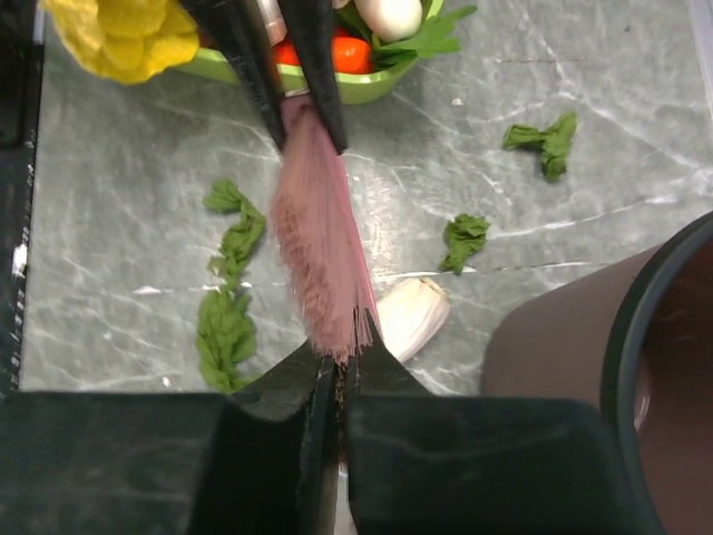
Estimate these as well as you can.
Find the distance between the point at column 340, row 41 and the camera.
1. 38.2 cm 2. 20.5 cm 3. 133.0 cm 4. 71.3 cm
1

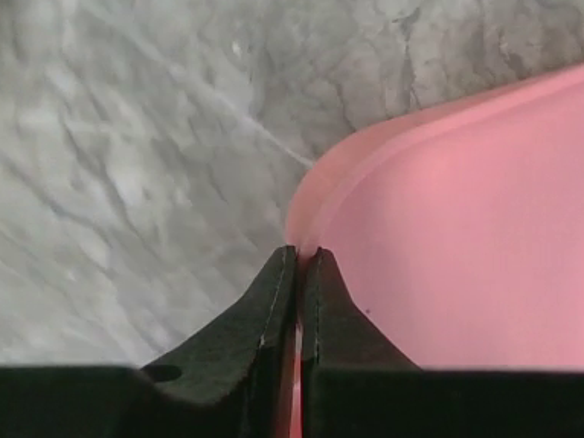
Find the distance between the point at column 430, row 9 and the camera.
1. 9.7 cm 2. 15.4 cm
2

